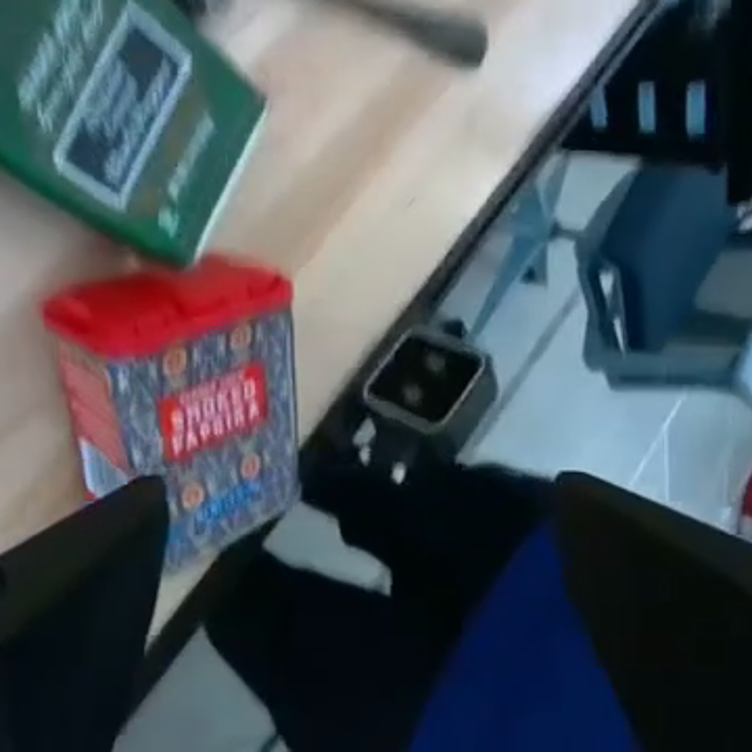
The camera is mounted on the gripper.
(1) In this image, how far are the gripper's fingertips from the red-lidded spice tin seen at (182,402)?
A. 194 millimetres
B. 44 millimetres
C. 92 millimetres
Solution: C
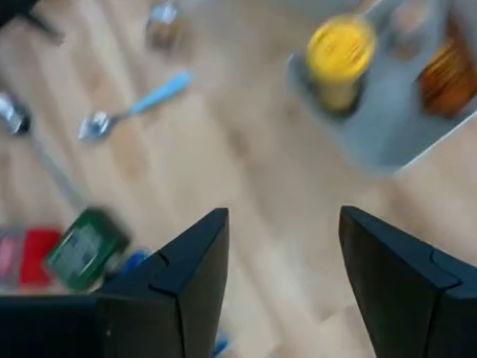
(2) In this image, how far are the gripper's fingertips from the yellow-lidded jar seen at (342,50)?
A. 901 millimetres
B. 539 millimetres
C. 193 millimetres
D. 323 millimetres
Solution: C
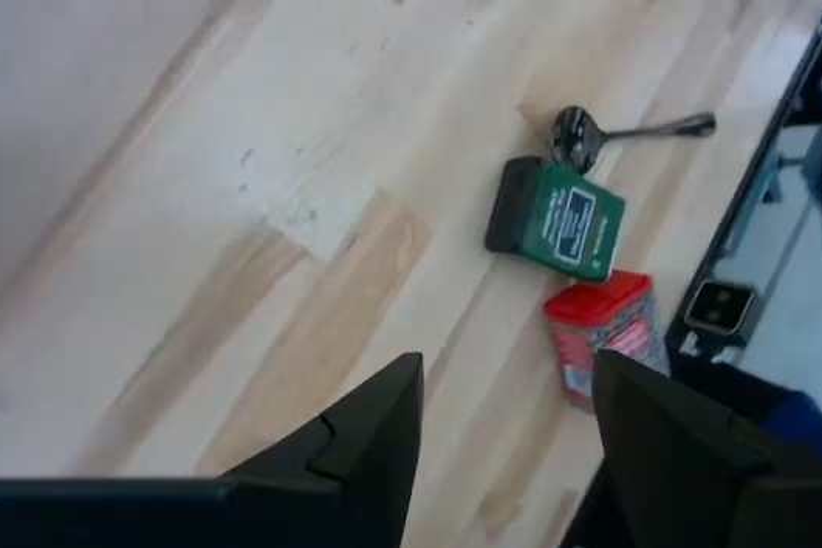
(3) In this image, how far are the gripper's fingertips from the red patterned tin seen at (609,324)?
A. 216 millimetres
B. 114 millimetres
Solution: A
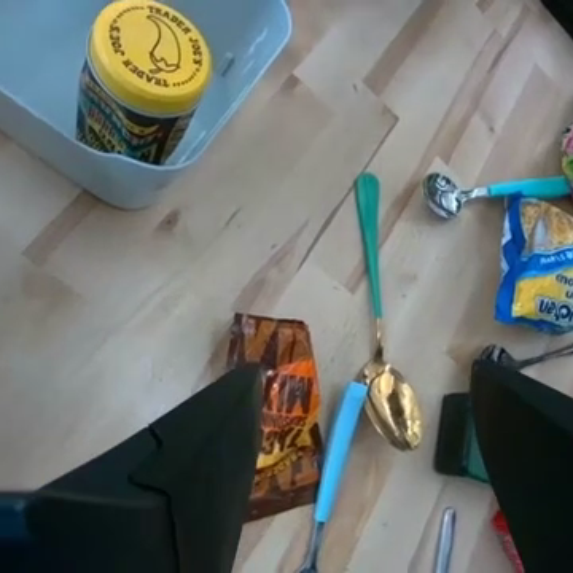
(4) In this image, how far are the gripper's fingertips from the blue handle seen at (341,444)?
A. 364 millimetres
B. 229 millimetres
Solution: B
